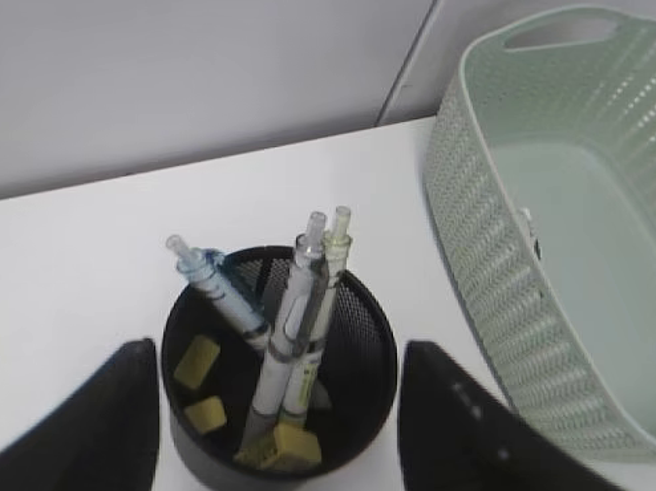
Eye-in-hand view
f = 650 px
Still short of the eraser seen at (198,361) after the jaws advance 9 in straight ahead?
Nope
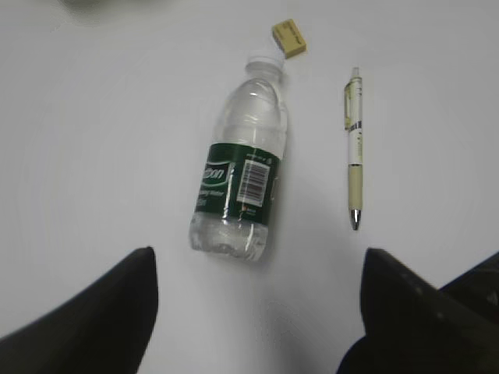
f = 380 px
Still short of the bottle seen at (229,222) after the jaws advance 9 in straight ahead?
Nope
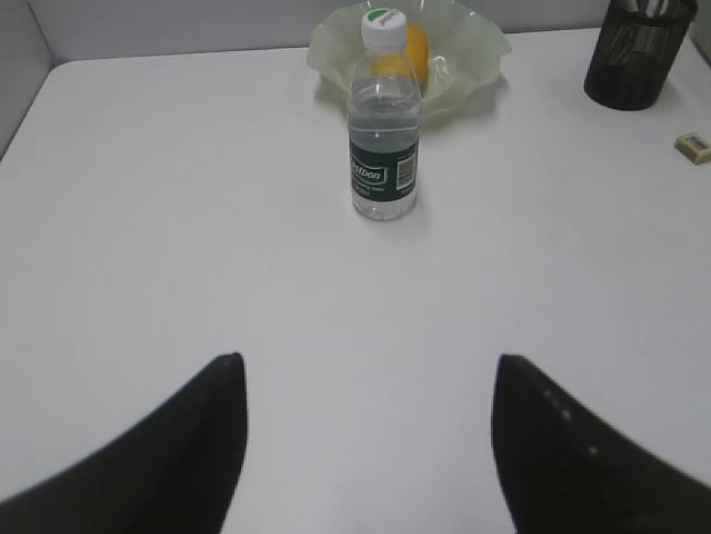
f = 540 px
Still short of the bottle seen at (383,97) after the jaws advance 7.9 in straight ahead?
Yep
